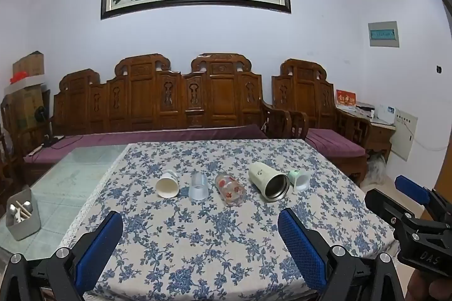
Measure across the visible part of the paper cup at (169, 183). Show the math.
Actual size ≈ 6.8 cm
Endpoints: (156, 183), (178, 183)
Size in pixels = 178 − 156 = 22 px
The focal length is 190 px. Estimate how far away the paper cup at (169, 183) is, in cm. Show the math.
Depth = focal length × actual size ÷ size in pixels = 190 × 6.8 ÷ 22 = 58.7 cm
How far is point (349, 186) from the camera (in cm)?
57.0
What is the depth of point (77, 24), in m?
1.321
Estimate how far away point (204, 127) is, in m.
1.629
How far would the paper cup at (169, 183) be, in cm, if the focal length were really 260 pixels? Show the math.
Depth = focal length × actual size ÷ size in pixels = 260 × 6.8 ÷ 22 = 80.4 cm
